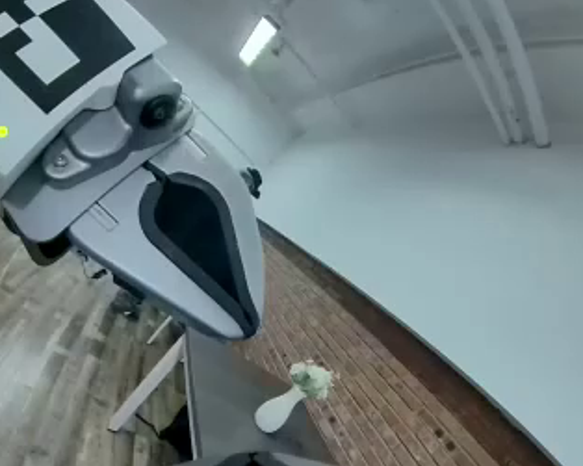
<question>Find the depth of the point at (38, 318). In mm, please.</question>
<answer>1253 mm</answer>
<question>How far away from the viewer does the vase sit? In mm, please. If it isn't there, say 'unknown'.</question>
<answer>869 mm</answer>
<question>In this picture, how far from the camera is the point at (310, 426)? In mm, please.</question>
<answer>1177 mm</answer>
